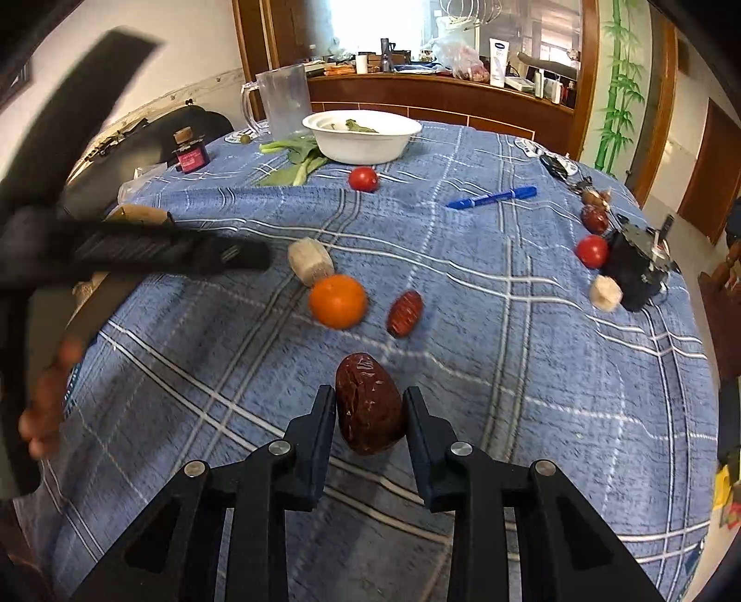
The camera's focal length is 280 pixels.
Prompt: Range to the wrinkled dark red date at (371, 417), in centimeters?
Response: 10.1 cm

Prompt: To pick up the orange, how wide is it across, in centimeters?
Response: 3.3 cm

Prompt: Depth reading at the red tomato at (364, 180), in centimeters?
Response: 26.2 cm

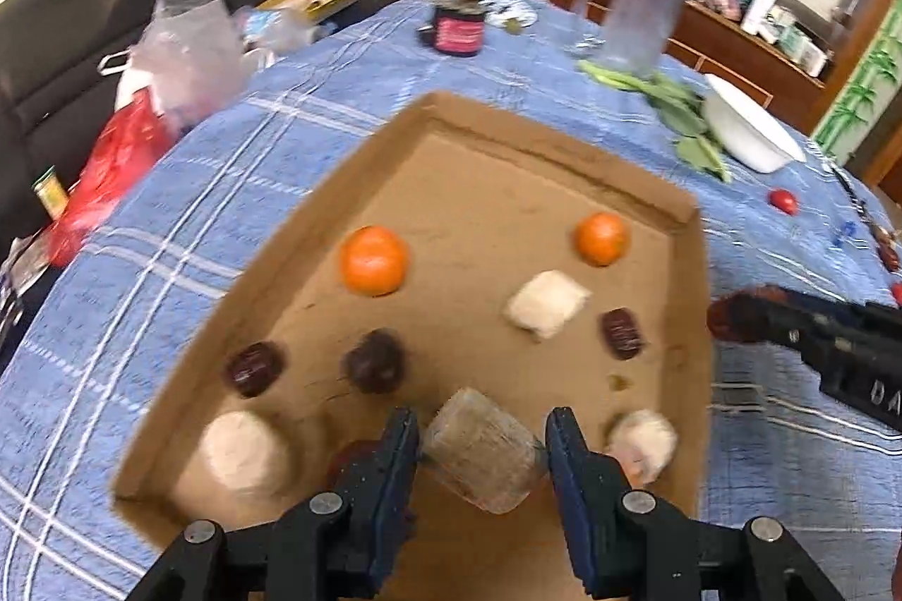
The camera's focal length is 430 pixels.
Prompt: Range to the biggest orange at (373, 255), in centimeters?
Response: 19.2 cm

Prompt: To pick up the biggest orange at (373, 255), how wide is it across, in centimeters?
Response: 3.2 cm

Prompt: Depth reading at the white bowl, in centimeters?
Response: 36.5 cm

